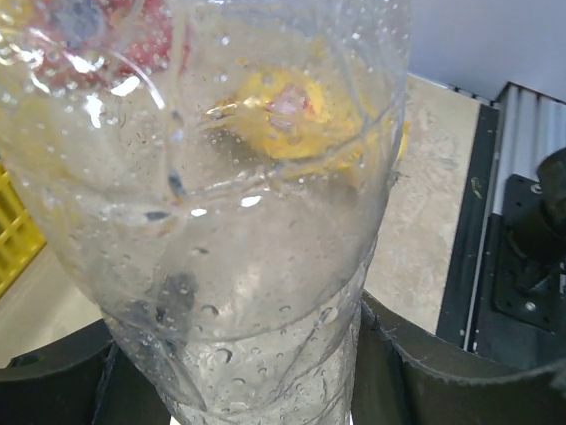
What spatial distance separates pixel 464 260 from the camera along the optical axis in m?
0.444

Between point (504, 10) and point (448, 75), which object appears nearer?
point (504, 10)

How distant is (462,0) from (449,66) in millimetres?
102

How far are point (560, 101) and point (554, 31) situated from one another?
0.119m

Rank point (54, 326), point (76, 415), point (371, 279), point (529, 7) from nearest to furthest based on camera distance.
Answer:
1. point (76, 415)
2. point (54, 326)
3. point (371, 279)
4. point (529, 7)

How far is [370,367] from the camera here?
0.093m

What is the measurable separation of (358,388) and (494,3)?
0.607m

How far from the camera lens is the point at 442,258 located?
0.439 m

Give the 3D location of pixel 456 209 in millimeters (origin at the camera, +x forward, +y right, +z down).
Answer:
(479, 215, -4)

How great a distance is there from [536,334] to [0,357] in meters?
0.513

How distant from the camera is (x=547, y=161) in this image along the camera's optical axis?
371 mm

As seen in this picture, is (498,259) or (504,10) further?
(504,10)

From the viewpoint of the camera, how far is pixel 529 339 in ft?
1.285

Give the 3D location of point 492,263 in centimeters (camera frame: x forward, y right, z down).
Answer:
(43.5, 23.7, 5.8)

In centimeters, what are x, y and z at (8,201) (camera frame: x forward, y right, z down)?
(31.2, -22.1, -0.9)

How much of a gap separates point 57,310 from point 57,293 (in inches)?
0.68

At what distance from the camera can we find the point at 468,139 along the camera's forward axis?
548 mm

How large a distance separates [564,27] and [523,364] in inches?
17.67

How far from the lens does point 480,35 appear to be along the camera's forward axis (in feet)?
1.874

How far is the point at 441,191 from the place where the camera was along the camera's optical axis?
0.491 metres

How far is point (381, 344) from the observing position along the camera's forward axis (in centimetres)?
8.4

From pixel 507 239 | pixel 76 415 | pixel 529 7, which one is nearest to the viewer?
pixel 76 415

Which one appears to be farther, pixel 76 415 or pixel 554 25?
pixel 554 25
